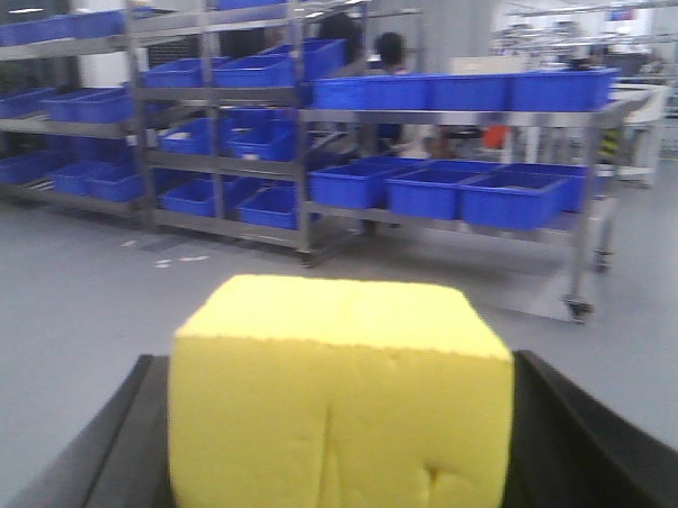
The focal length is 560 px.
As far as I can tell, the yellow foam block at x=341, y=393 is 8.1 centimetres from the camera.
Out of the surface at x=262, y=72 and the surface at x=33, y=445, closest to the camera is the surface at x=33, y=445.
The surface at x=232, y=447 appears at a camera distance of 8.4 centimetres.
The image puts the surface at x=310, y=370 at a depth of 8.1 centimetres.
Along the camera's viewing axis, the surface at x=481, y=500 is 8.6 centimetres out.
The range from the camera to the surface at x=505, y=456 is 8.7 centimetres.
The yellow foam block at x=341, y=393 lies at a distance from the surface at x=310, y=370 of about 0.6 centimetres.
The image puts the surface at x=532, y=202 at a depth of 212.4 centimetres.
